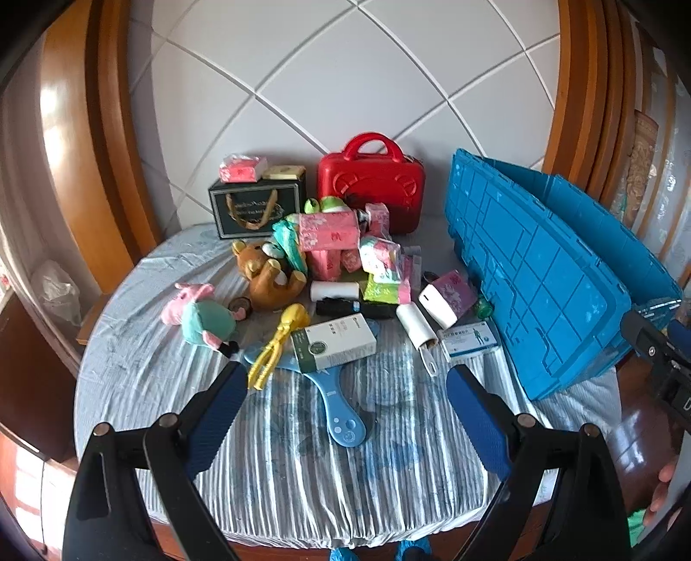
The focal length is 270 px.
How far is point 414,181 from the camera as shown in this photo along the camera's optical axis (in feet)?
2.277

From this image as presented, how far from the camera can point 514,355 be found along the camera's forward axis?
1.433 feet

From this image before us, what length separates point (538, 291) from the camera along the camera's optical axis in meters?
0.357

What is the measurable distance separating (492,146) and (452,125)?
16.2cm

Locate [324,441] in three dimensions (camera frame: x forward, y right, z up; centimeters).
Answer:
(37.4, -3.4, -24.2)

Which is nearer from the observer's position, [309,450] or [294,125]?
[309,450]

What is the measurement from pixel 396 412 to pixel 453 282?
1.001ft

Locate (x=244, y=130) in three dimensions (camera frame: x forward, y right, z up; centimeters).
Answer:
(68.0, -31.6, 50.1)

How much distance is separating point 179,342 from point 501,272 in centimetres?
71.2

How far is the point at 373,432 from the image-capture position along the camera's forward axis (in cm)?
38.4

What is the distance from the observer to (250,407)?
1.366 ft

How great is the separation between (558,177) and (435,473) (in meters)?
0.876

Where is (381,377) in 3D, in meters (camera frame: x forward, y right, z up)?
(0.456, 0.065, -0.158)

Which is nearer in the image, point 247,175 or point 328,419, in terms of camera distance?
point 328,419

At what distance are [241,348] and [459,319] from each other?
0.464 m

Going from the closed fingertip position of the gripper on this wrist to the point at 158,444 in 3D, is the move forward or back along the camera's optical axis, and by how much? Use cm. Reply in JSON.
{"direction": "back", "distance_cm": 7.7}

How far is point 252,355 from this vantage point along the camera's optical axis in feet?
1.569

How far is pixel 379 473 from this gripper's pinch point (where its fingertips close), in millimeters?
323

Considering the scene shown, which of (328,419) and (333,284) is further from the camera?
(333,284)

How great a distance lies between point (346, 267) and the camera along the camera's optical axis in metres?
0.608

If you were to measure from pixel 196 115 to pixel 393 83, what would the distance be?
62.0cm

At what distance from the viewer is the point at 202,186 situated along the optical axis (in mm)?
796

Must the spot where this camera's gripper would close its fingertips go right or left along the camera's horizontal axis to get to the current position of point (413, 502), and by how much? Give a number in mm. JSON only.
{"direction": "right", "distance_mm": 101}

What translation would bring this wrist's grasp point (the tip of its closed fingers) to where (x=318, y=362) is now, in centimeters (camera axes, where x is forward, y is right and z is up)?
(32.0, -4.7, -9.2)

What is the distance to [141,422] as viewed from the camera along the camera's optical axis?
36.0cm

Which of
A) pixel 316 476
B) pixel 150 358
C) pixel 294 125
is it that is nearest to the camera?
pixel 316 476

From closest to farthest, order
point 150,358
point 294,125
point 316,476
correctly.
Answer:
1. point 316,476
2. point 150,358
3. point 294,125
